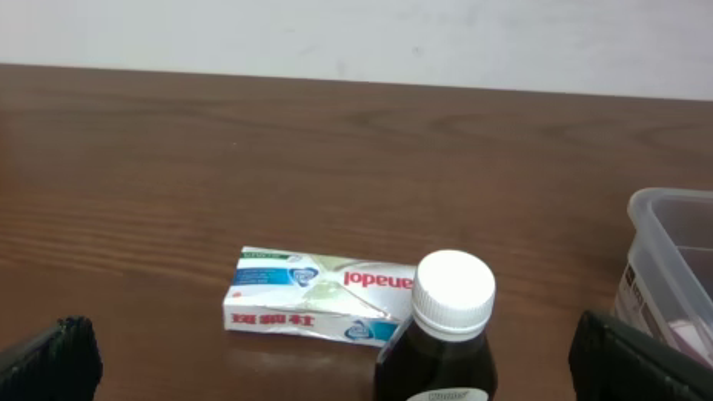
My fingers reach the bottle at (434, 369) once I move 43mm right, 84mm down and 67mm forward.
